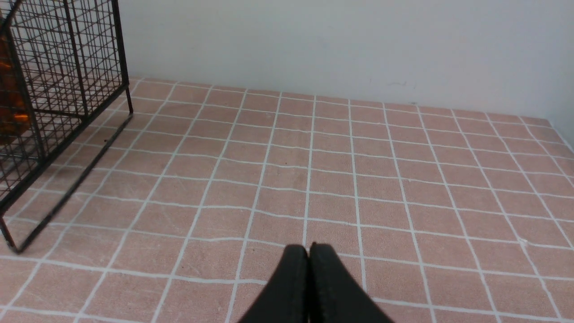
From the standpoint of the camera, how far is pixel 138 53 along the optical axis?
596mm

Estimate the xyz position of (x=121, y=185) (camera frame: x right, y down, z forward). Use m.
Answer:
(-0.174, 0.017, 0.408)

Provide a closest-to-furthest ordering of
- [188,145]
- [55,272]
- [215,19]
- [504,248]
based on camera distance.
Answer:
[55,272], [504,248], [188,145], [215,19]

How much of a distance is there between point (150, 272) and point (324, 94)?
0.384 meters

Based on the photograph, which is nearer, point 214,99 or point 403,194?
point 403,194

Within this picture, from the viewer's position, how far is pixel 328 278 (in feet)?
0.305

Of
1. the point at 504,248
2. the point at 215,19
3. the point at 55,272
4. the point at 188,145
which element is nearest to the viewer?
the point at 55,272

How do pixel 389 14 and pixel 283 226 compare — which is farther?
pixel 389 14

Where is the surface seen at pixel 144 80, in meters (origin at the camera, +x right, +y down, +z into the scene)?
(-0.226, -0.132, 0.611)

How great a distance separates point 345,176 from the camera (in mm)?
450

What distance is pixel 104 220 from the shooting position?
0.365 metres

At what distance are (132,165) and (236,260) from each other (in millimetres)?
177

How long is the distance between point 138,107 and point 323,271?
0.505 m

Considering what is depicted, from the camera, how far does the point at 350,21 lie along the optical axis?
54.4 cm

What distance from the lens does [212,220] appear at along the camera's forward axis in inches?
14.86

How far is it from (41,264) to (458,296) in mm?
331

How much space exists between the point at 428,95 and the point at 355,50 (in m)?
0.130

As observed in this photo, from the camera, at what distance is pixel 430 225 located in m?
0.394

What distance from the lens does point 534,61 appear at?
556mm

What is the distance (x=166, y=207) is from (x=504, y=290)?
0.998 ft

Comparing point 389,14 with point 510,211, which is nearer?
point 510,211

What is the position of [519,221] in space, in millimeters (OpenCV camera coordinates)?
(223, 53, 408)

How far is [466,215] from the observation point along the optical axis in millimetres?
410
